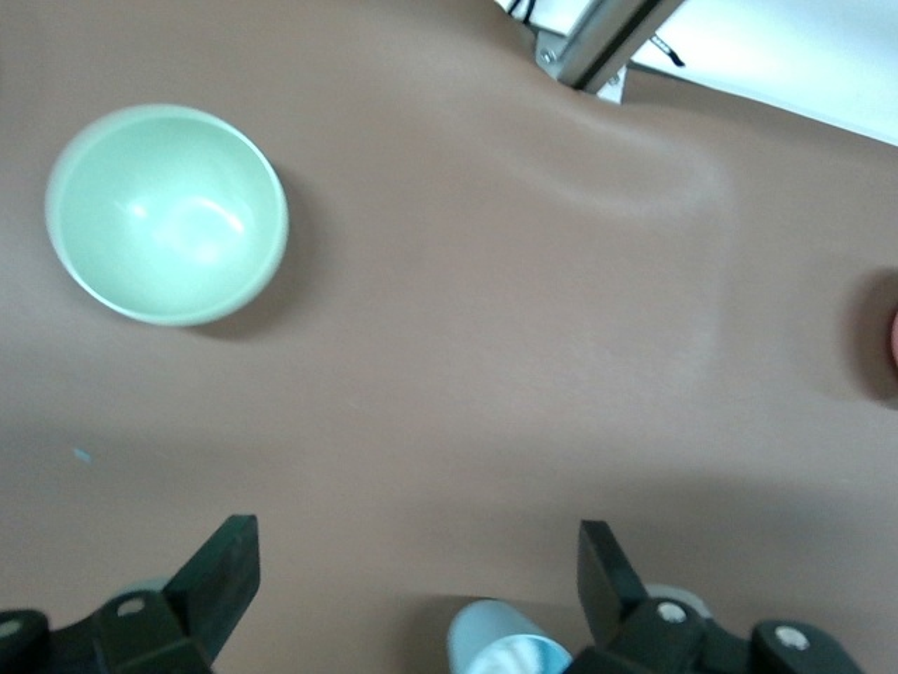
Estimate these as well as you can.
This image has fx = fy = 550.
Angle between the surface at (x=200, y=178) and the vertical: 59 degrees
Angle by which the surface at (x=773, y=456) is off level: 0 degrees
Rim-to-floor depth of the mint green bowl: 5 cm
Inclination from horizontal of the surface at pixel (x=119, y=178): 52 degrees
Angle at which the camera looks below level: 79 degrees
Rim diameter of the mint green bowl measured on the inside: 13 cm
